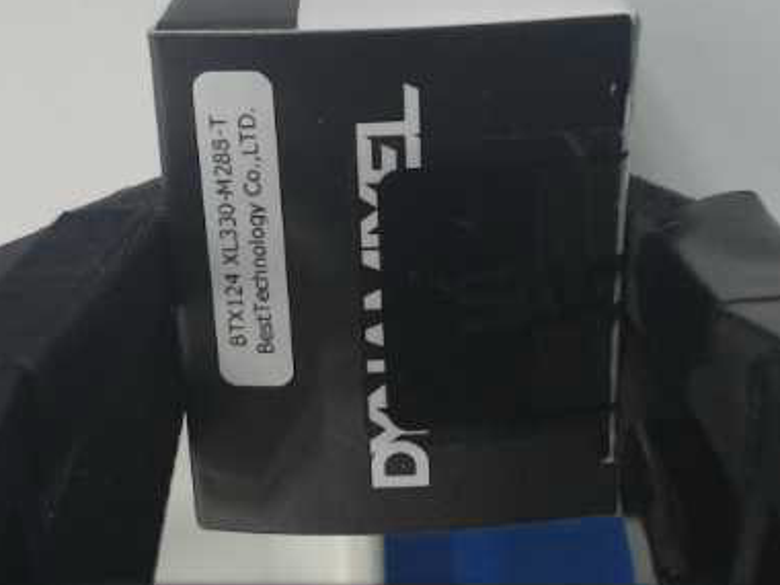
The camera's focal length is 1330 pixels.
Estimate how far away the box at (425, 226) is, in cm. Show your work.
Physical span ~ 4.4 cm
Opposite edges: (172, 233), (621, 221)
Span in the image = sqrt((621 - 172)**2 + (233 - 221)**2) = 449 px
Depth = focal length * physical span / span in the image = 1330 * 4.4 / 449 = 13.0 cm
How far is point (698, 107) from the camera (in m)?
0.20
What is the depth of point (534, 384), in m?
0.14
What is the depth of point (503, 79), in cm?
12.5
